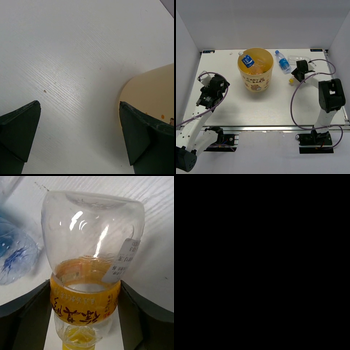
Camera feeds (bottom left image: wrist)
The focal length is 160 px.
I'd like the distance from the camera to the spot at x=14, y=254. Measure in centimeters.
approx. 16.5 centimeters

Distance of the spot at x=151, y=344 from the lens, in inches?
approx. 2.5 inches

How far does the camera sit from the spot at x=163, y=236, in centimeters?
approx. 14.4 centimeters

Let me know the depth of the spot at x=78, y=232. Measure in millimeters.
approx. 162 millimeters

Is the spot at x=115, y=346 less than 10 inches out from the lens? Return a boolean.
true

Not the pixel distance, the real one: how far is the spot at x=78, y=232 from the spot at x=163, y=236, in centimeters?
approx. 7.9 centimeters

